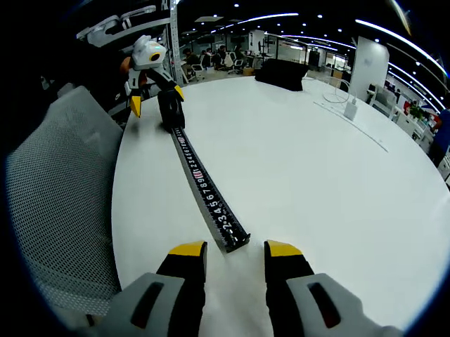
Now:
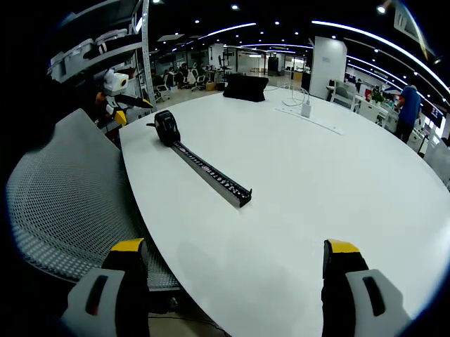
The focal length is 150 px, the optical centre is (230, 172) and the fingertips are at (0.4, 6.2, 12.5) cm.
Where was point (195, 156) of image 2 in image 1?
[193, 151]
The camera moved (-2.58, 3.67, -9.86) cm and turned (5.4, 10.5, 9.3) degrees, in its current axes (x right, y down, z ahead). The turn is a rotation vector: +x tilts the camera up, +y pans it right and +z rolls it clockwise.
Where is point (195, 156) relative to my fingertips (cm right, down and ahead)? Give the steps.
Same point in image 1: (193, 151)
Lens distortion: small
Without the rotation = (193, 151) rotated by (-5.4, -10.5, -9.3) degrees = (161, 173)
Disparity in x = 161 - 195 = -34 px
Pixels from centre = 161 - 230 = -69 px
Depth = (focal length · move right - pixels from centre · move ahead) / disparity = (150 · (-2.58) - (-69) · (-9.86)) / (-34) = (-387 - 680.34) / (-34) = -1067.34 / (-34) = 31.4 cm
Right of the camera ≈ -7.5 cm
Down from the camera ≈ -3.6 cm
Offset = (right, down, depth) - fingertips = (-7.5, -3.6, 31.4) - (0.4, 6.2, 12.5) = (-7.9, -9.8, 18.9) cm
Between the fingers? no
